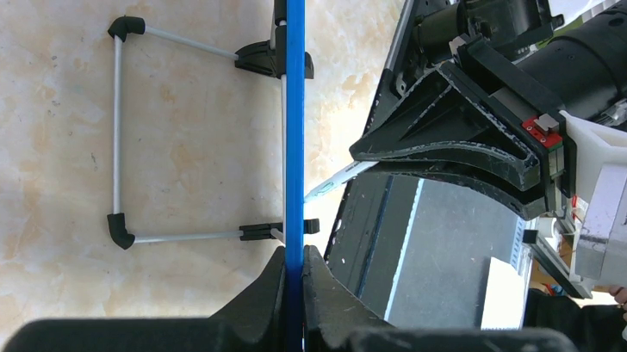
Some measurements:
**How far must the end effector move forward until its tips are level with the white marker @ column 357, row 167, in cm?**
Approx. 11.4 centimeters

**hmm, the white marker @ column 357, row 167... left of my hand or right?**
Right

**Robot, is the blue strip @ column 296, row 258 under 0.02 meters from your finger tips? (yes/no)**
No

